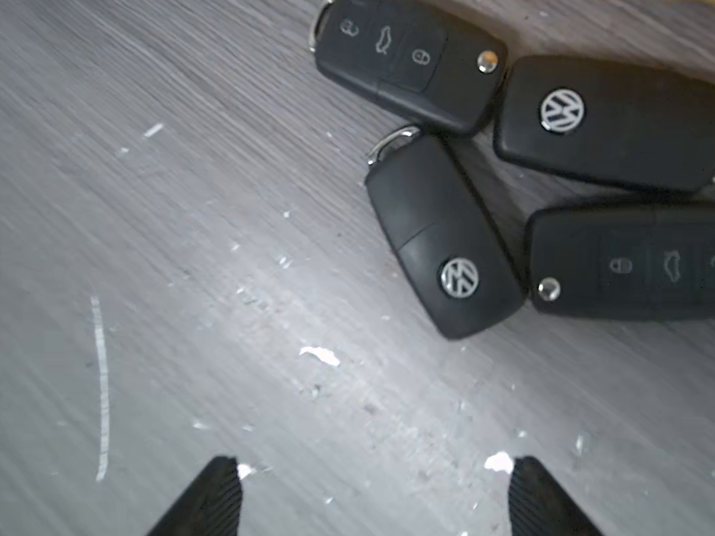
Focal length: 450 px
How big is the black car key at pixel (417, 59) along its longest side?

6.9 centimeters

